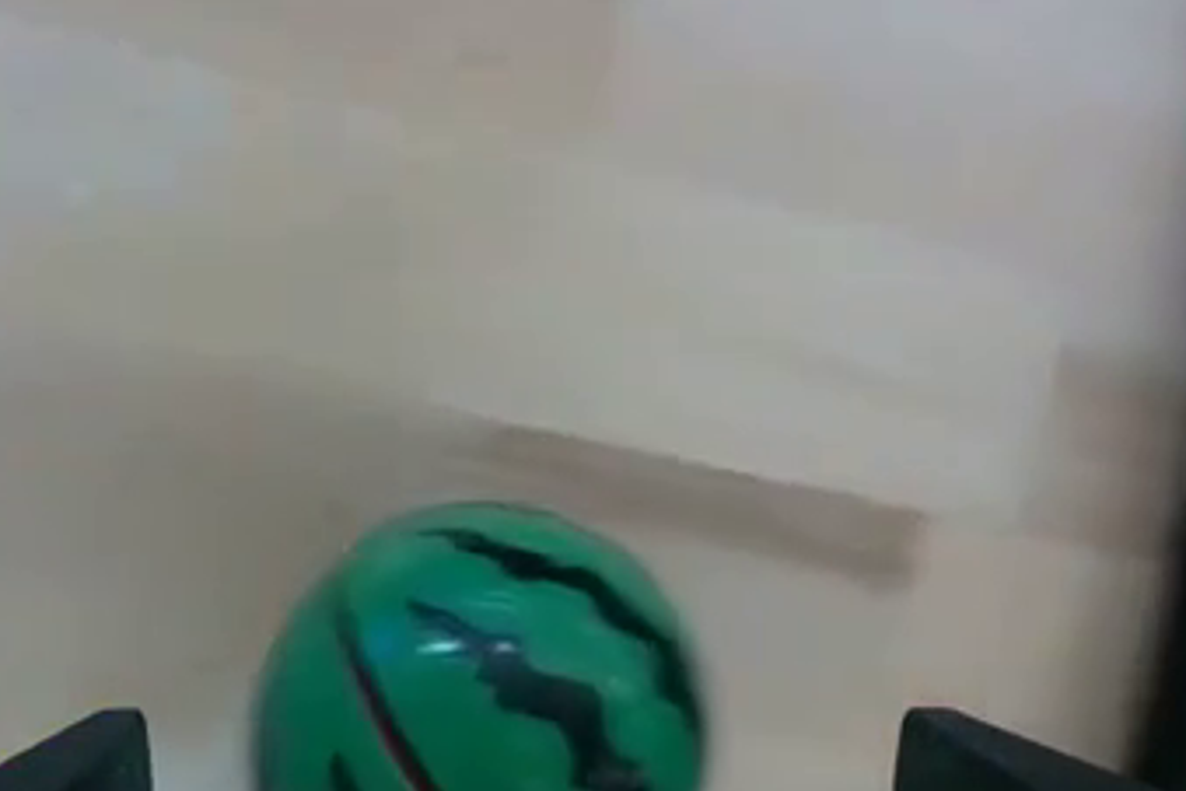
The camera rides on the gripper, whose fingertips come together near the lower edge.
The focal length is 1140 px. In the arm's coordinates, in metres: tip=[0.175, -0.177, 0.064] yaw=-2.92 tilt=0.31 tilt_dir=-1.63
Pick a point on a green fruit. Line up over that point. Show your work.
Green fruit: at (481, 701)
Spot straight below the gripper: (533, 716)
Error right in the image: about -0.006 m
Error up in the image: about 0.002 m
Image right, in the arm's axes = (cos(yaw), sin(yaw)) = (cos(-2.92), sin(-2.92)) = (-0.976, -0.220)
Image up, in the arm's axes = (-sin(yaw), cos(yaw)) = (0.220, -0.976)
Move = error right * image right + error up * image up = -0.006 * (-0.976, -0.220) + 0.002 * (0.220, -0.976) = (0.006, -0.001) m
New position = tip + move = (0.175, -0.177) + (0.006, -0.001) = (0.181, -0.178) m
Length of the move = sqrt(0.006^2 + (-0.001)^2) = 0.006 m
Lined up before moving (within 0.02 m)? 0.006 < 0.02, so yes
